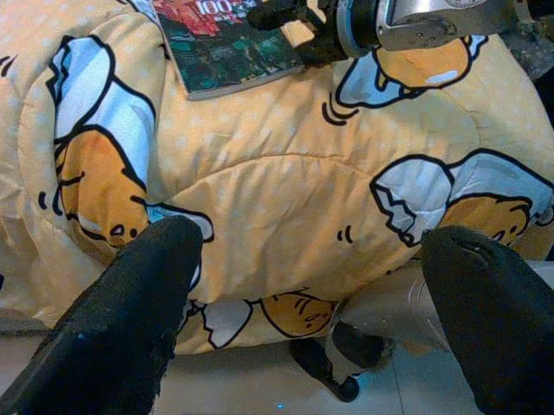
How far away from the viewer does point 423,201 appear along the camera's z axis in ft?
1.43

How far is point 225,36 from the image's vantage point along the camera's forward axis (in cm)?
43.1

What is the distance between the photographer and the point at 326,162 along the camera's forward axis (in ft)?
1.32

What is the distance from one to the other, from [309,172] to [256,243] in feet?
0.34

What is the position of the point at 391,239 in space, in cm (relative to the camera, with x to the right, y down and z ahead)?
(13.9, 3.8, 45.5)

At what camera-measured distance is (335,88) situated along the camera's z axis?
422 millimetres

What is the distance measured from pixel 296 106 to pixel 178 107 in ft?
0.42

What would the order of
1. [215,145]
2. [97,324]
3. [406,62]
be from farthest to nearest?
[406,62] > [215,145] > [97,324]

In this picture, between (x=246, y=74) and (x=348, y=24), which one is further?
(x=246, y=74)

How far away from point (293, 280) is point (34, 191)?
311 millimetres

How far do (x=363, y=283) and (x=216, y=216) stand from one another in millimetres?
260

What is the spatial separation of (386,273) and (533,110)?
0.30 meters

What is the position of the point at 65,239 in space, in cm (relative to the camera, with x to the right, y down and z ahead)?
(-23.3, 3.2, 37.8)

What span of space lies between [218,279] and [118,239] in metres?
0.12

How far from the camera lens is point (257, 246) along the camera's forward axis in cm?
42.1

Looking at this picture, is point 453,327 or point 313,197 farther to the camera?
point 313,197

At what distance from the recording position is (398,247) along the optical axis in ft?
1.55

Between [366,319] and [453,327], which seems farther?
[366,319]

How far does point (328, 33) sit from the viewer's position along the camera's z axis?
1.159ft

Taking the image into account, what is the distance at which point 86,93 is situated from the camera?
348mm

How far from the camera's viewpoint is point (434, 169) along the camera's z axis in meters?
0.43

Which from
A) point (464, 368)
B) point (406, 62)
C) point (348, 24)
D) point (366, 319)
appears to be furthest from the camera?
point (366, 319)

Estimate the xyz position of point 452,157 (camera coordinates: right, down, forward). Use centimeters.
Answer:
(20.4, -6.3, 42.8)
